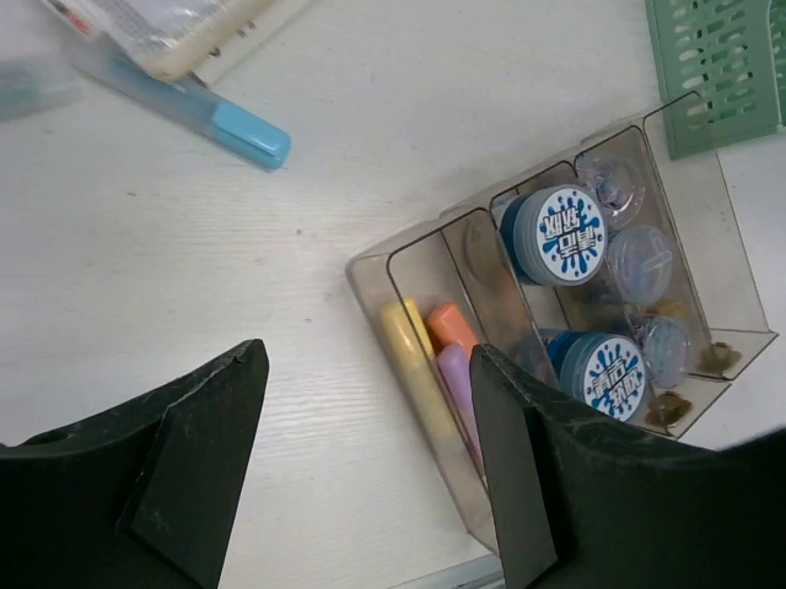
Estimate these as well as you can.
(1) In a copy of this image mirrored left-to-right, is the blue highlighter near (x=184, y=101) to the left or right of the yellow highlighter near (x=435, y=416)?
Solution: right
(2) If every pixel's y is replaced by the image height minus y, which side of the purple highlighter near (x=451, y=361) does the blue highlighter near (x=184, y=101) land on, right or left?
Solution: left
